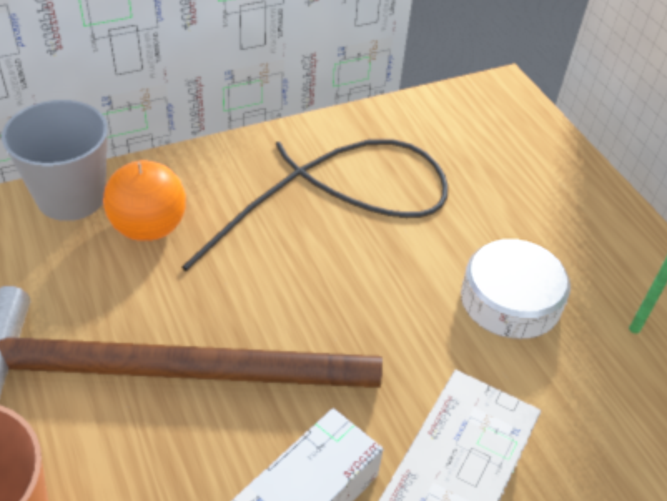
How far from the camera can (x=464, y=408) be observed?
54.9 centimetres

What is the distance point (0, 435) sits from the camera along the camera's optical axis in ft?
1.639

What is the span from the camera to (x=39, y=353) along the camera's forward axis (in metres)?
0.615

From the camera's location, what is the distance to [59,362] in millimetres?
616

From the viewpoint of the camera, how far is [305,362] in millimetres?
622

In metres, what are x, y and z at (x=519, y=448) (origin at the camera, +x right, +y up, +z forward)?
(0.120, -0.127, 0.530)

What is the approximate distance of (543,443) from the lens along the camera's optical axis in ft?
2.017

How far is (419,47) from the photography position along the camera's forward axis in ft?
6.973

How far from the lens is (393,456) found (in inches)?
23.61

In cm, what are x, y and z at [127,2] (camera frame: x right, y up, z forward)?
(-23.8, 28.6, 98.4)

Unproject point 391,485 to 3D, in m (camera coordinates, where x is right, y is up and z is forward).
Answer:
(0.036, -0.144, 0.507)

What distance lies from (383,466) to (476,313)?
15.7 centimetres

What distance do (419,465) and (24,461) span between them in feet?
0.807

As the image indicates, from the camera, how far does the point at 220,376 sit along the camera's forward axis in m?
0.622
